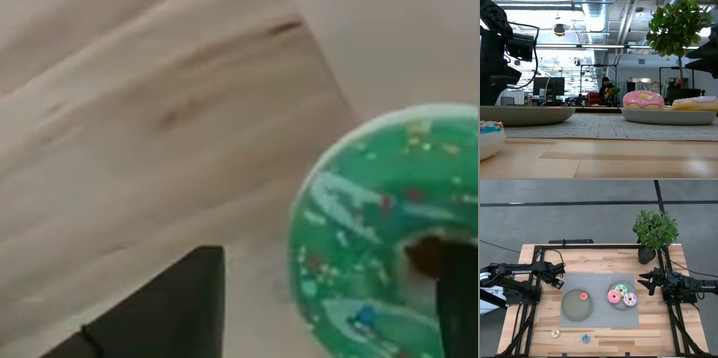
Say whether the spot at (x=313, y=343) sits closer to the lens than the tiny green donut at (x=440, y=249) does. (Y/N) N
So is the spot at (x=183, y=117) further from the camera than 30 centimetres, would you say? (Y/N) N
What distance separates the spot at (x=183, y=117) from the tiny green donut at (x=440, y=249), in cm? 5.1 centimetres
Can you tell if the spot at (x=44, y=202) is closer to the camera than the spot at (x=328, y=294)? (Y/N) N
